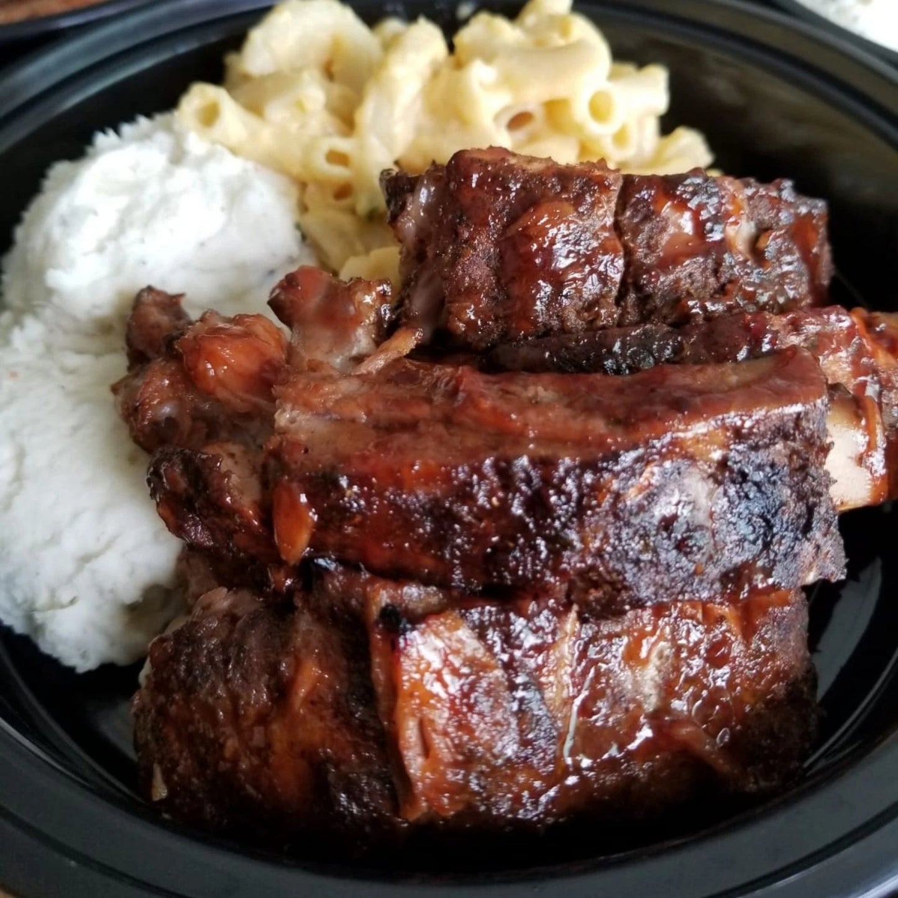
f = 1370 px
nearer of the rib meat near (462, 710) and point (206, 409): the rib meat near (462, 710)
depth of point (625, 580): 22.4 centimetres
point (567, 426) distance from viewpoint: 22.1 centimetres
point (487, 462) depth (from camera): 22.0 centimetres
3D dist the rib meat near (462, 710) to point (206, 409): 8.0 centimetres
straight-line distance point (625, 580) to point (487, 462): 3.0 centimetres
